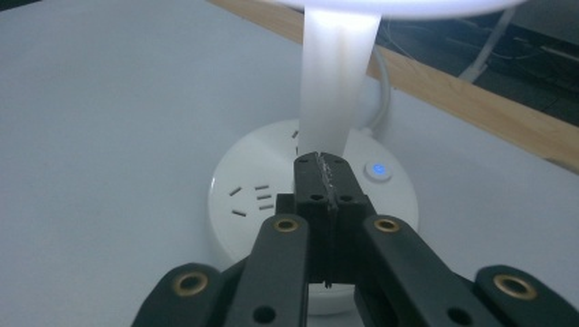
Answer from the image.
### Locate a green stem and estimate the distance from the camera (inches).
I don't see the green stem anywhere in the frame.

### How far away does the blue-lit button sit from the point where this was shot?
6.8 inches

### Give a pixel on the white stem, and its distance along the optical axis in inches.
(x=337, y=82), 3.9 inches

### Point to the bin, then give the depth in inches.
No bin in view, so I can't say.

